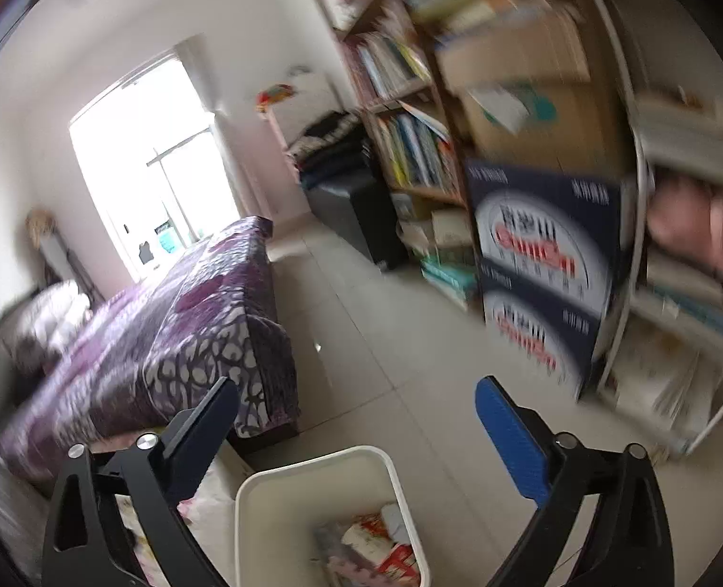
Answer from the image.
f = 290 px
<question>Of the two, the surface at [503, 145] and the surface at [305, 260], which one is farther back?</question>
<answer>surface at [305, 260]</answer>
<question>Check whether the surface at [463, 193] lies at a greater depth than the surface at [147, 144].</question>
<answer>no</answer>
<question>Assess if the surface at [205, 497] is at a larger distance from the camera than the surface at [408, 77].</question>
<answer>no</answer>
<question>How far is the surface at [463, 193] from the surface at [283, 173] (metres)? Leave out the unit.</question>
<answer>1.993</answer>
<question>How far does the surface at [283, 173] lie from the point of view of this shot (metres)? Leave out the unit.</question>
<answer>2.242</answer>
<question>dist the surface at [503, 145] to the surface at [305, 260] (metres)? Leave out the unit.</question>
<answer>1.430</answer>
